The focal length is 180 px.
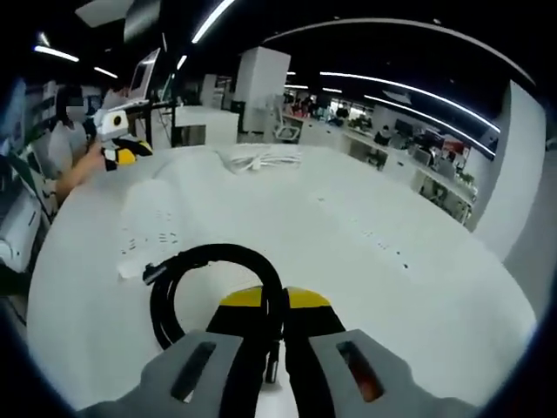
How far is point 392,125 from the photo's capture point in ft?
13.389

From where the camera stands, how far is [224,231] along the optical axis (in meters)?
0.264

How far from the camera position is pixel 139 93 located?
0.519 meters

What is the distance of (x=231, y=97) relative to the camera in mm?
4356

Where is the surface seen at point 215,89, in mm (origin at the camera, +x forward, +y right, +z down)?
(4087, -1681, -3268)

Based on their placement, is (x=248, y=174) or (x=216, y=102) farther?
(x=216, y=102)

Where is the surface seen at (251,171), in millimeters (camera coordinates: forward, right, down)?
(478, -68, -99)

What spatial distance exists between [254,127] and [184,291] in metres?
4.658

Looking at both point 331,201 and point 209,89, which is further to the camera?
point 209,89

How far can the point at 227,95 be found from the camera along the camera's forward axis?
4.281 metres

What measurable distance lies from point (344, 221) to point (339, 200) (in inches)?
3.55

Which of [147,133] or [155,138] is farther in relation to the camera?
[155,138]

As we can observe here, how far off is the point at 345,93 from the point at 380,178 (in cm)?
508.7

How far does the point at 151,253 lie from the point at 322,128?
109.53 inches

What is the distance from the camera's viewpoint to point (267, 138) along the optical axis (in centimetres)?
362.4

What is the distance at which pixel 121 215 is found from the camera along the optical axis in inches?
9.28

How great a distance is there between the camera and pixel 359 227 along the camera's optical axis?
1.101ft

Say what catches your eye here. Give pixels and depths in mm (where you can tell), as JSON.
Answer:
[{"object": "power strip", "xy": [152, 225], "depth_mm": 238}, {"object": "black cable", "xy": [178, 270]}, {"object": "coiled white cable", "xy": [260, 159]}]
